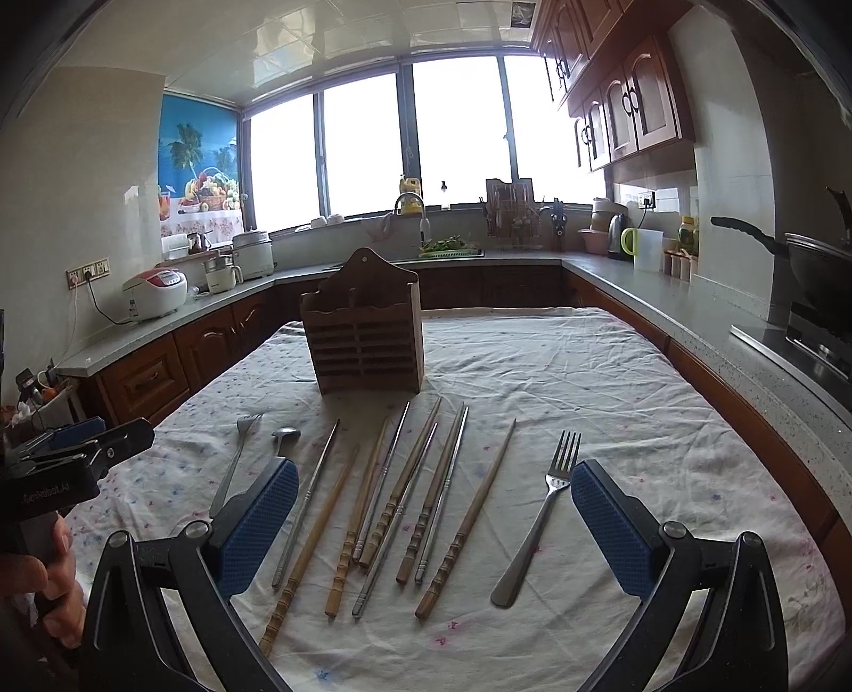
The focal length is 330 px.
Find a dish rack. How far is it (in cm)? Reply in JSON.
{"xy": [362, 323], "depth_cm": 39.1}
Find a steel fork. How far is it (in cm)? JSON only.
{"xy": [557, 477], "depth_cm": 25.5}
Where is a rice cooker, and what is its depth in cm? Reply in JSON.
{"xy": [253, 248], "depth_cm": 168.8}
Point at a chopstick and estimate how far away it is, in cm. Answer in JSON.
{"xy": [436, 587], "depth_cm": 17.2}
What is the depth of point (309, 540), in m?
0.211
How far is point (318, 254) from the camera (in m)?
2.010
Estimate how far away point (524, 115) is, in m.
1.620
